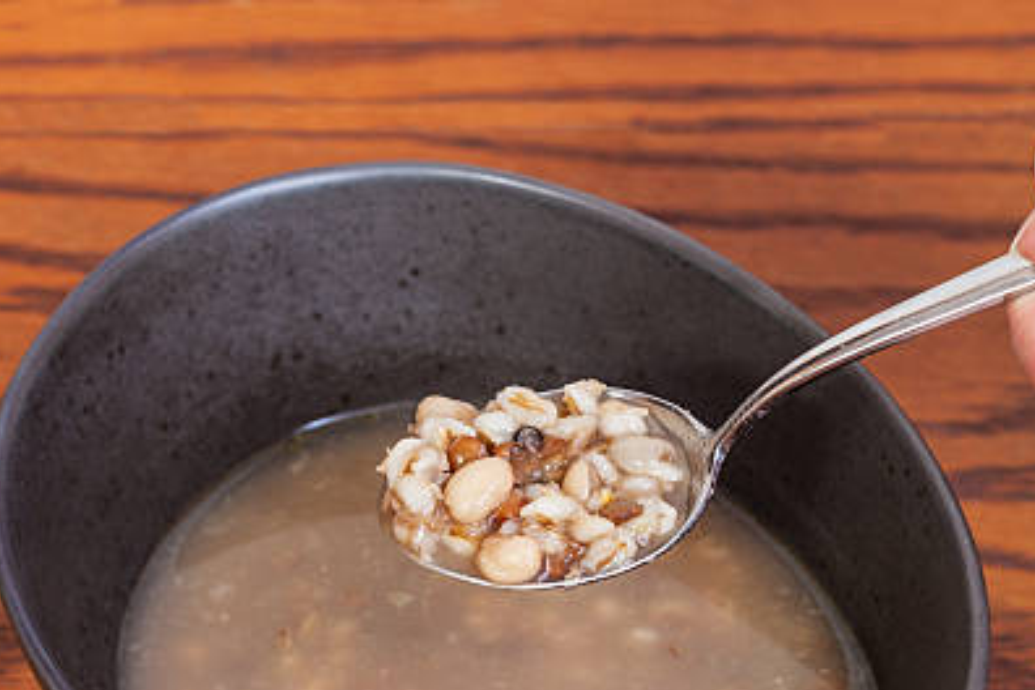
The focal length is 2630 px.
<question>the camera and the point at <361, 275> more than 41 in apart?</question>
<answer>no</answer>
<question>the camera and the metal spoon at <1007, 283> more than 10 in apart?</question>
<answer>yes</answer>
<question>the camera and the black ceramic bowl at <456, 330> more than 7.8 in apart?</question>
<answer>yes</answer>
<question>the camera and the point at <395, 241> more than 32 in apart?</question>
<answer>no</answer>
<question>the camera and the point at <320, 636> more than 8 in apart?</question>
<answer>yes</answer>
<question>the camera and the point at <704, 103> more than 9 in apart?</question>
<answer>yes</answer>
